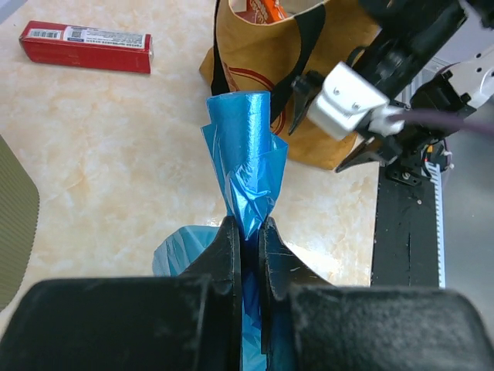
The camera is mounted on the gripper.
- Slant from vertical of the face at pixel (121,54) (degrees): 10
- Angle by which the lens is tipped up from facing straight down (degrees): 29
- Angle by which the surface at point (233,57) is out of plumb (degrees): 3
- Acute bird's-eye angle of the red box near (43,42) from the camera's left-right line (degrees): 3
